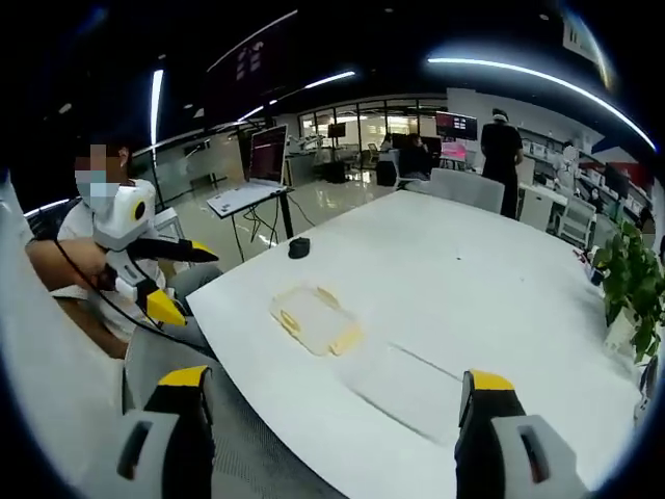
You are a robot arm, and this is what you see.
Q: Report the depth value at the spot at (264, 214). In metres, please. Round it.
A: Roughly 3.3 m from the viewpoint.
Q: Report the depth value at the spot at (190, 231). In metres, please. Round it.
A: Roughly 3.1 m from the viewpoint.
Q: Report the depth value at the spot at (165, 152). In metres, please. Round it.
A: Roughly 3.8 m from the viewpoint.
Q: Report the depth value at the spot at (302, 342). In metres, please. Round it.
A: Roughly 0.4 m from the viewpoint.
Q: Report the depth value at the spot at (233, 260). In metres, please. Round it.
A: Roughly 2.1 m from the viewpoint.
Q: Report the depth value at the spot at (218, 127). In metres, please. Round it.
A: Roughly 4.5 m from the viewpoint.
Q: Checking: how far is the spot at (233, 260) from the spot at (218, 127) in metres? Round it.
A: Just about 4.9 m.
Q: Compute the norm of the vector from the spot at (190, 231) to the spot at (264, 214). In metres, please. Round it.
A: Around 1.4 m, point to point.
